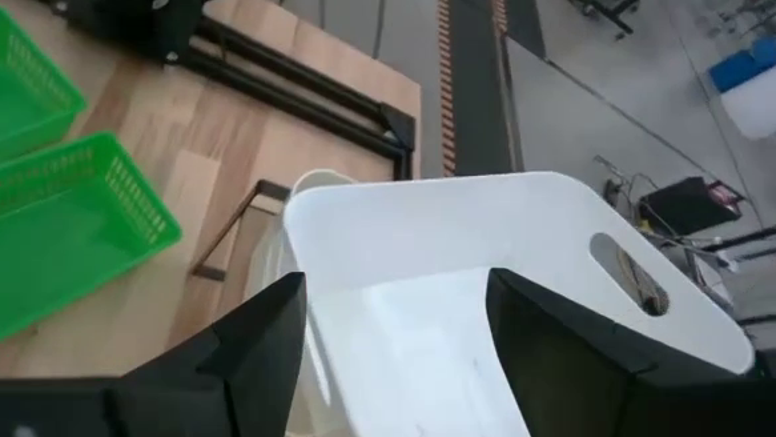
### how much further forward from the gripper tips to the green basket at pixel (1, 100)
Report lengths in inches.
Approx. 11.7 in.

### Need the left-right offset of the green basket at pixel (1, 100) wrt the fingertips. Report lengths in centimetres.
I'd say 32.3 cm left.

